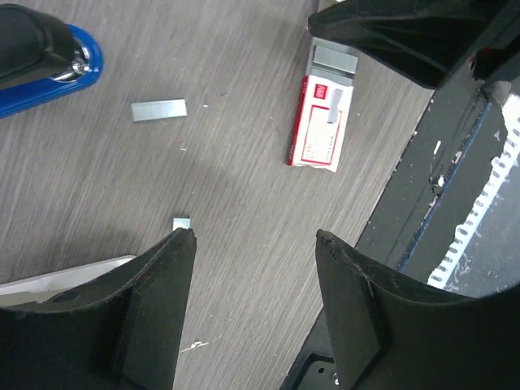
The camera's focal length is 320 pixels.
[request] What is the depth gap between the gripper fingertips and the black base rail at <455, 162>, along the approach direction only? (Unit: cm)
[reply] Around 13.5 centimetres to go.
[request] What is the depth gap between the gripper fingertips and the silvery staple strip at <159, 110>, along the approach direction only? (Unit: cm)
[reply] Around 10.4 centimetres to go.
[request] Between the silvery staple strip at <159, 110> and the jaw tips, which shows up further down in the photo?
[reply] In the photo, the jaw tips appear further down.
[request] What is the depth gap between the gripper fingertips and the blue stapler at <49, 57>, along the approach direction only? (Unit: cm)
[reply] Around 5.9 centimetres to go.
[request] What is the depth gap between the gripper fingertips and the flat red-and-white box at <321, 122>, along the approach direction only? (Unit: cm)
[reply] Around 11.5 centimetres to go.
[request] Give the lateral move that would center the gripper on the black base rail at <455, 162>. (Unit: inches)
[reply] Maybe 7.5 inches to the right.
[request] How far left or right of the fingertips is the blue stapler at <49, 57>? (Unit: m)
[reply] Best guess: 0.092 metres to the left.
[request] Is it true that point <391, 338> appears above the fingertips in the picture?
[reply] No.
